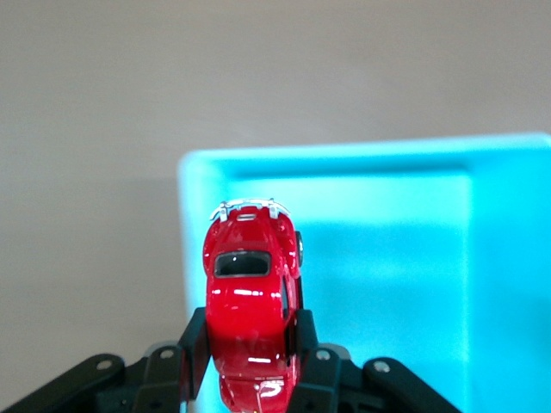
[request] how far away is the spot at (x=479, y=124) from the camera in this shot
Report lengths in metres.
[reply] about 0.303 m
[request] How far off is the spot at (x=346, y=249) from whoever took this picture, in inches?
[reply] about 12.5 in
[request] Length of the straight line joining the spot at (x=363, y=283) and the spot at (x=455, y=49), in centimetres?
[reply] about 23.2 cm
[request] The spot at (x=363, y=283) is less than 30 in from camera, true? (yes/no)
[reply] yes
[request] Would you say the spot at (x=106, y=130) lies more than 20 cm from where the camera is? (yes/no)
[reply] yes
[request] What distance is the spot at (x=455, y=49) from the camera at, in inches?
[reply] about 11.9 in
